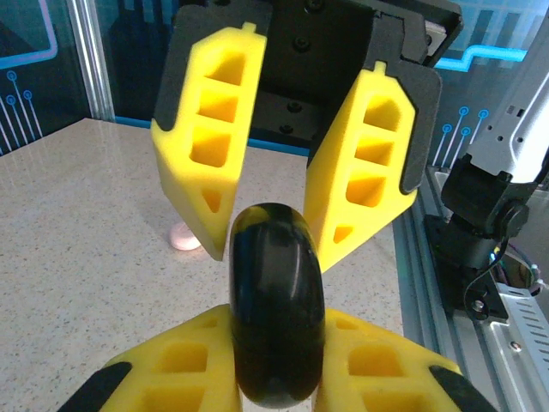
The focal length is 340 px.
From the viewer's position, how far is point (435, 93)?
0.099 metres

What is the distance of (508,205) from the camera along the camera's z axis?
0.362 metres

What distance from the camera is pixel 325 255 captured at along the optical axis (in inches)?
3.59

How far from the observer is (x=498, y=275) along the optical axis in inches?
17.67

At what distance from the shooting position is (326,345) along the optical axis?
6.8 cm

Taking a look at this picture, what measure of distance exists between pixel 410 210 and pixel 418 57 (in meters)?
0.510

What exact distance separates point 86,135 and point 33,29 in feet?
0.681

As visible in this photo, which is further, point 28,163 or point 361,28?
point 28,163

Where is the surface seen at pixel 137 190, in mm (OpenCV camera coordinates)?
(-225, -24, 549)

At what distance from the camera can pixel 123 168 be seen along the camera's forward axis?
607 millimetres

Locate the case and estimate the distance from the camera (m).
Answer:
(274, 300), 0.062 m

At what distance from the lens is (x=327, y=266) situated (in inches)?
3.61

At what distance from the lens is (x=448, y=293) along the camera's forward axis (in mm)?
401

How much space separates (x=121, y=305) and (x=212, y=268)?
4.32 inches

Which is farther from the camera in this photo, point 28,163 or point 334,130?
point 28,163

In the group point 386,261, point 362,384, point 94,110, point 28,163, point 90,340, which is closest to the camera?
point 362,384

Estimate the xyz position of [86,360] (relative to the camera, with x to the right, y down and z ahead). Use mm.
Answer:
(-174, 144, 306)

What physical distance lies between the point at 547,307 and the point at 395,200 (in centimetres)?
45.5
